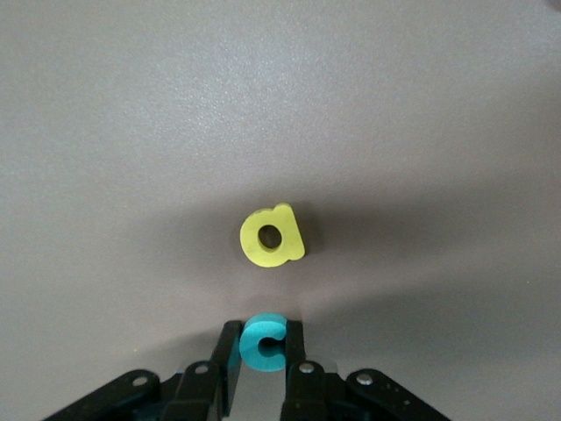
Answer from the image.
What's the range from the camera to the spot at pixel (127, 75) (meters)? Approximately 0.139 m
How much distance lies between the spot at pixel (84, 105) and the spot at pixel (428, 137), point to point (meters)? Approximately 0.144 m
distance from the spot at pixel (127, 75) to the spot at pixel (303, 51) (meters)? Approximately 0.073 m
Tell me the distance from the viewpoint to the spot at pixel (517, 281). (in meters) Approximately 0.150 m
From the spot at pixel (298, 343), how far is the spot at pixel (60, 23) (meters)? Approximately 0.163 m
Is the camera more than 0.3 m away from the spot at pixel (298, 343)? No
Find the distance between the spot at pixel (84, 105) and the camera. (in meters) Approximately 0.141 m
